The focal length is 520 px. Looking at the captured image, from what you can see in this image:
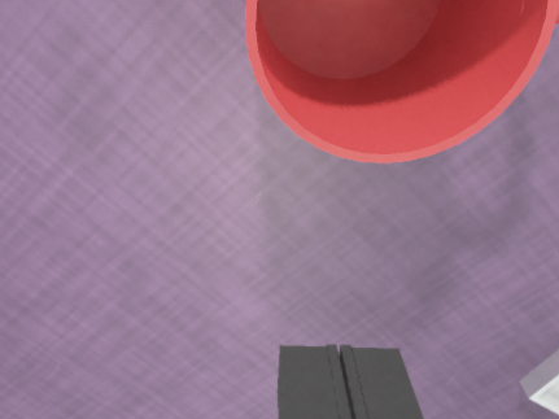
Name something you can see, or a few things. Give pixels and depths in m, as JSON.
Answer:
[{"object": "mug", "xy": [406, 12], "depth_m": 0.235}]

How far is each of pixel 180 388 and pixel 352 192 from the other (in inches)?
7.11

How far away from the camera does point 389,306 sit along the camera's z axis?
32.2 centimetres

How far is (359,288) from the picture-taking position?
315 mm

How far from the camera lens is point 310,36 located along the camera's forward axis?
0.783ft

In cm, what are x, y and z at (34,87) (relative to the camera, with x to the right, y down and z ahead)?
(-12.1, -6.0, 24.9)

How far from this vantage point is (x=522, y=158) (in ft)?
0.91

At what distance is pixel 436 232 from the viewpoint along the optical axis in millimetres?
297

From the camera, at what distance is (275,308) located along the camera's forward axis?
1.050 ft

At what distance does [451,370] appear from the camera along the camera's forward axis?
13.72 inches

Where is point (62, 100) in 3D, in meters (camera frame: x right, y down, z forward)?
(-0.108, -0.055, 0.252)

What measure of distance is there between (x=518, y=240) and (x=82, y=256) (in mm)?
247

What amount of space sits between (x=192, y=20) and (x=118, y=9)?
1.35 inches

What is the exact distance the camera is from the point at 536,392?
13.38 inches
